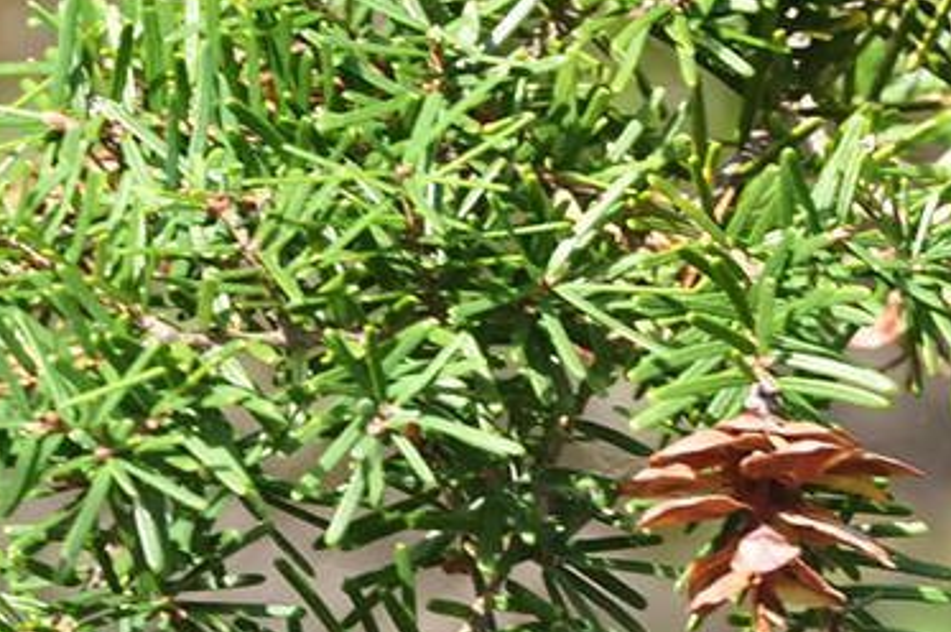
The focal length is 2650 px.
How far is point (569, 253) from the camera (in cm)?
20.8
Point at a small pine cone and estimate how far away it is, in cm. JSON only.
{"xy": [768, 508], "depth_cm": 19.7}
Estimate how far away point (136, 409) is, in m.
0.200
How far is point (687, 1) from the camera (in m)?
0.216
